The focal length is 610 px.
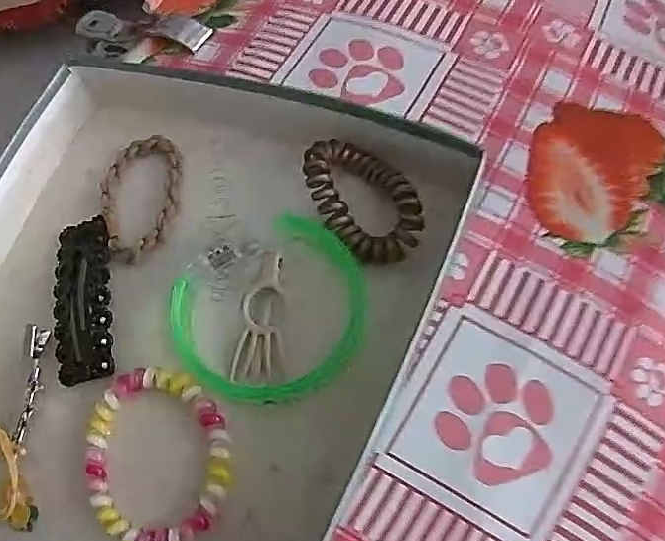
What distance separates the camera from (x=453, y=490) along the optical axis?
0.692ft

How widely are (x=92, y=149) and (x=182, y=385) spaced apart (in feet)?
0.461

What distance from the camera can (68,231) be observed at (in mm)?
269

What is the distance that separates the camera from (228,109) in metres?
0.269

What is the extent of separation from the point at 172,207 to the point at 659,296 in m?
0.211

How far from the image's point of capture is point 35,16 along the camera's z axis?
40.70 inches

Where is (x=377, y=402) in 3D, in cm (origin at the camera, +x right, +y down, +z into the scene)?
(1.7, 4.8, 22.0)

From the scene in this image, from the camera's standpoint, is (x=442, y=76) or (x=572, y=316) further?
(x=442, y=76)

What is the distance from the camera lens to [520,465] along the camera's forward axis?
0.211 m

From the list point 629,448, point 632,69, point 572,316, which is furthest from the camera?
point 632,69

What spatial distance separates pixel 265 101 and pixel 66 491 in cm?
18.6

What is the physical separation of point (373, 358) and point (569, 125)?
0.145 metres

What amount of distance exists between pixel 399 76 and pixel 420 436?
16.9 centimetres

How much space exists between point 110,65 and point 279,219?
0.402 ft

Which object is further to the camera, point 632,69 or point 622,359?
point 632,69

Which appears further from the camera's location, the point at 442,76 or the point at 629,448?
the point at 442,76

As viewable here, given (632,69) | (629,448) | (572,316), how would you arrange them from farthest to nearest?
(632,69) > (572,316) > (629,448)

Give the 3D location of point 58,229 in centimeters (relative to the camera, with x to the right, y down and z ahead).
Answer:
(-13.1, -2.4, 27.7)

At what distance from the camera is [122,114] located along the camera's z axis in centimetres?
29.7

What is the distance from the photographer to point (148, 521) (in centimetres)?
21.3

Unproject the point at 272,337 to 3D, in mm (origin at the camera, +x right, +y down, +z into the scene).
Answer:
(-23, 26, 235)

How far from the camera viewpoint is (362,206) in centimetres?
25.0

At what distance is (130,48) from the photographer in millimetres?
333
